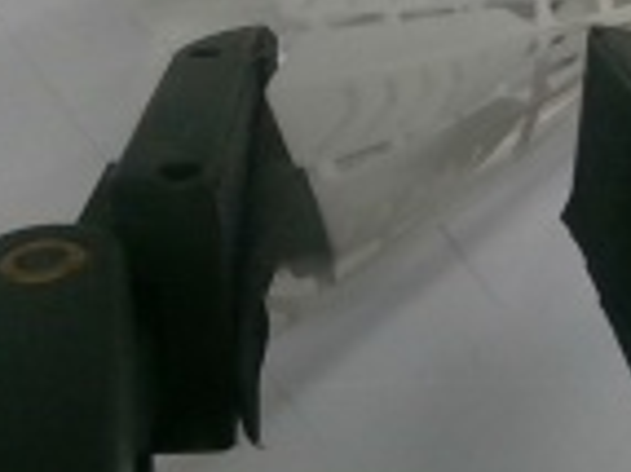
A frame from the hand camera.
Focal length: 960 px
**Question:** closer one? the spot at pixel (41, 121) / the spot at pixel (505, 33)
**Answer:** The spot at pixel (505, 33).

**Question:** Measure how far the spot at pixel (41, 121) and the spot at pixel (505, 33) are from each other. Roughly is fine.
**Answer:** 64 mm.

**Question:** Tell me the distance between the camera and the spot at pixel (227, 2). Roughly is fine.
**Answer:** 128 mm.

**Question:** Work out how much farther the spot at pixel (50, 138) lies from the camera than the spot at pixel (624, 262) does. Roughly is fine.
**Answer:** 36 mm.

